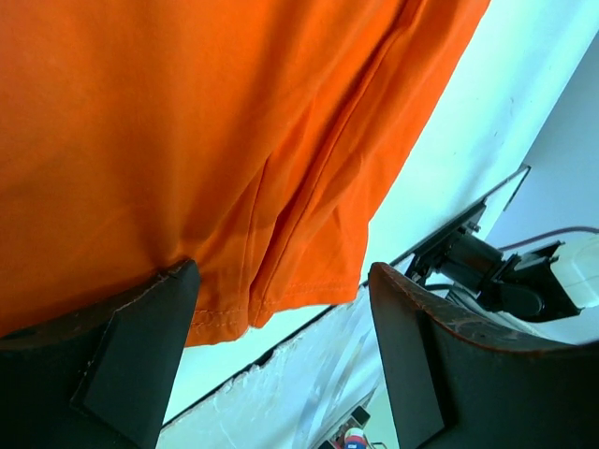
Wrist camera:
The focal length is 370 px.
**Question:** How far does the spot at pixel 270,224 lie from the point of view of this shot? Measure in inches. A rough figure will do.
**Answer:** 6 in.

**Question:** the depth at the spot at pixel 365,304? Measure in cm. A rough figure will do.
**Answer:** 36 cm.

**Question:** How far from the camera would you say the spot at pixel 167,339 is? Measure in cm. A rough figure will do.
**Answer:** 12 cm.

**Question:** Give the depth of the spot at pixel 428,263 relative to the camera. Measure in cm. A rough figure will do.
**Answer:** 44 cm.

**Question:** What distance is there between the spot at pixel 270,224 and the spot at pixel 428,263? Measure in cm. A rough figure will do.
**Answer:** 33 cm.

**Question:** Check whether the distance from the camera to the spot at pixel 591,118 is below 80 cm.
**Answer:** Yes.

